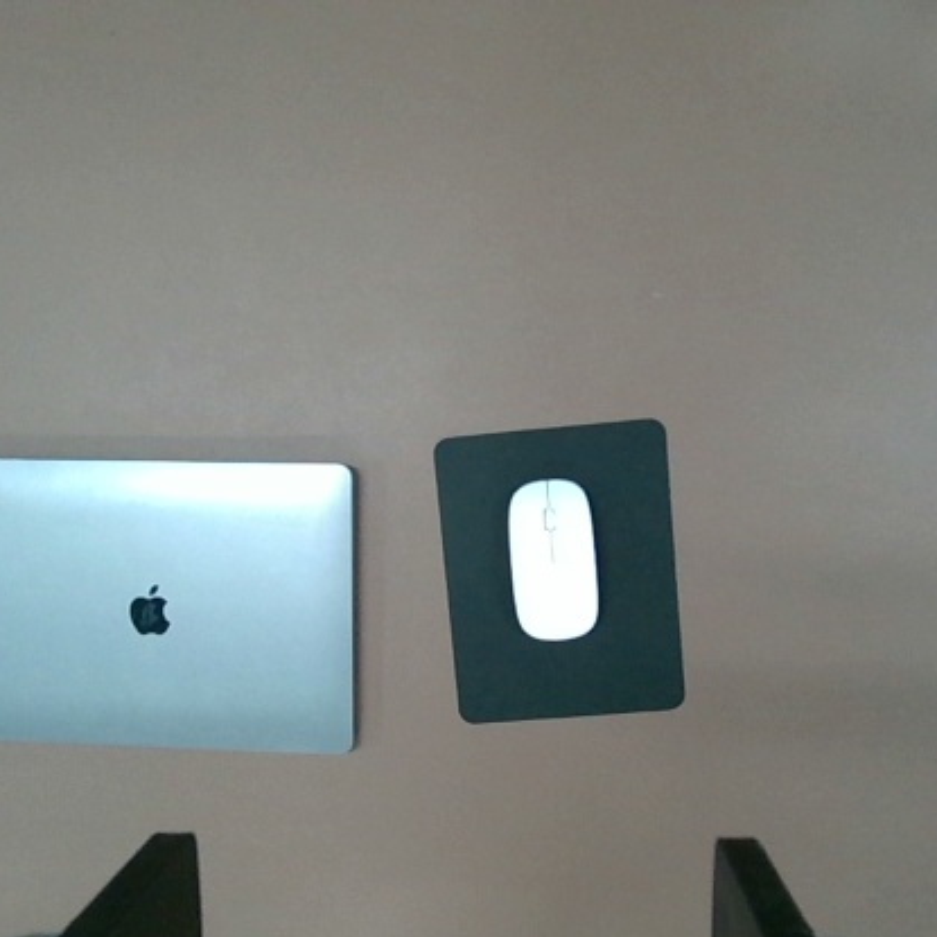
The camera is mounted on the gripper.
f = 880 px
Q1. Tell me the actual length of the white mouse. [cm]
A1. It comes to about 11.2 centimetres.

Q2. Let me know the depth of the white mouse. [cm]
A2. 60.6 centimetres.

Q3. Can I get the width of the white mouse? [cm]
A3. Close to 5.8 centimetres.

